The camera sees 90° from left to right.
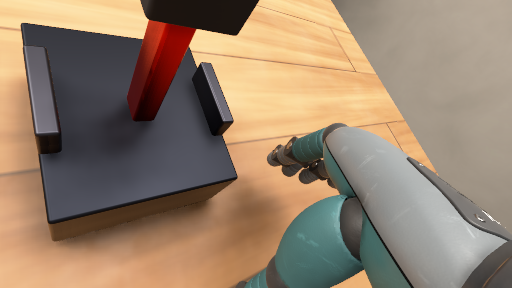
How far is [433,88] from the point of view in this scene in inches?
65.80

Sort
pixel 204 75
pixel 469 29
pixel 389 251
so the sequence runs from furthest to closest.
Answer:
pixel 469 29
pixel 204 75
pixel 389 251

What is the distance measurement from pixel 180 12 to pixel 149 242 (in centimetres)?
15.6

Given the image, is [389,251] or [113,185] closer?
[389,251]

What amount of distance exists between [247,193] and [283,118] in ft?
0.400

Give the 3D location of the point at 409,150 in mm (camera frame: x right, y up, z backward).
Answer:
(291, -12, -487)

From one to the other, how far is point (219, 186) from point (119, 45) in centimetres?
12.5

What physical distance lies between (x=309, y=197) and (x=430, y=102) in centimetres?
180.9

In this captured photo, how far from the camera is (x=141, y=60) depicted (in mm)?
137

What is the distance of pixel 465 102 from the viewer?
61.19 inches

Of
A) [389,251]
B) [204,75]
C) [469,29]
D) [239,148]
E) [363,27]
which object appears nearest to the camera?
[389,251]

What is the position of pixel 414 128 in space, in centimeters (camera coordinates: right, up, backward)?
(110.0, 10.8, -178.3)

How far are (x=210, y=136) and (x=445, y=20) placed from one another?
198.9 centimetres

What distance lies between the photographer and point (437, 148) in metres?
1.692

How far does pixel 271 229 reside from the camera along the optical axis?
0.795 feet

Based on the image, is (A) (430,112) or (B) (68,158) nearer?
(B) (68,158)

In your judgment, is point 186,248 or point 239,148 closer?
point 186,248

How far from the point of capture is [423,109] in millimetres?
1728

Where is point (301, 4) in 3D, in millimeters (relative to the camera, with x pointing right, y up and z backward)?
(94, 287, -529)

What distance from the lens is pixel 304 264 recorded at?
9.8cm

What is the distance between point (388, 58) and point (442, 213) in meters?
2.104

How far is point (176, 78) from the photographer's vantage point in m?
0.199

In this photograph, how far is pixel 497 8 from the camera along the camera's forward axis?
140.4cm
